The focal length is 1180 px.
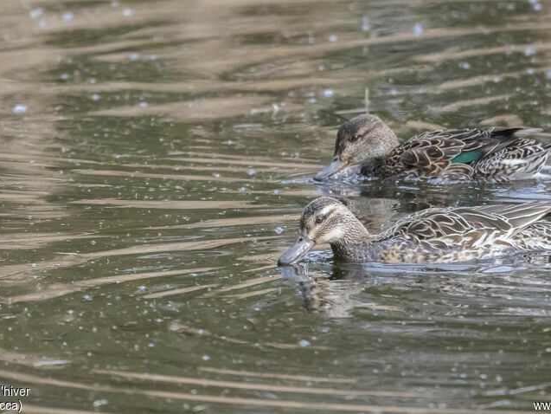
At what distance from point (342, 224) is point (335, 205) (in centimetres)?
15

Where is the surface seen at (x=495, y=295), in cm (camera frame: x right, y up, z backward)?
(137, -55, -734)

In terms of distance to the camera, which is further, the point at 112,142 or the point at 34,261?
the point at 112,142

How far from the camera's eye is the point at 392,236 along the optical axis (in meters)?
8.58

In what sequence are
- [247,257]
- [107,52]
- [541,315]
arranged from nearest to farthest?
1. [541,315]
2. [247,257]
3. [107,52]

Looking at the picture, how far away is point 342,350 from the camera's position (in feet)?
21.5

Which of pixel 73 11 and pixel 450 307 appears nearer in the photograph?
pixel 450 307

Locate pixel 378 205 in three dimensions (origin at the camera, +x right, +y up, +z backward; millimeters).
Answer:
(932, 12, -10681)

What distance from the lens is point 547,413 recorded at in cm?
571

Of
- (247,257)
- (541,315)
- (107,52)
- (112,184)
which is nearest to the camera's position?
(541,315)

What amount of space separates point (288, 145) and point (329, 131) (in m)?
0.90

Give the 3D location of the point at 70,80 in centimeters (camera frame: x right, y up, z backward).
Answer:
(-272, 167, -1580)

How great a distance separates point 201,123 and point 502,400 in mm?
8234

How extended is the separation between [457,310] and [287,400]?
159 cm

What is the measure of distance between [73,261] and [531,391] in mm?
3811

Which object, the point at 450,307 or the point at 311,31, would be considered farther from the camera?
the point at 311,31

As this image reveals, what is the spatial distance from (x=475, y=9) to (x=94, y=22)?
20.2ft

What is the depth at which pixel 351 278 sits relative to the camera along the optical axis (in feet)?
26.6

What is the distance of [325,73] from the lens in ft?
51.8

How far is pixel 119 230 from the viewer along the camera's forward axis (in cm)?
941

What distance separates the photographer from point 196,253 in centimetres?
866

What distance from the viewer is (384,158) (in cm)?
1186

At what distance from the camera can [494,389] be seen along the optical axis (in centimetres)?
597
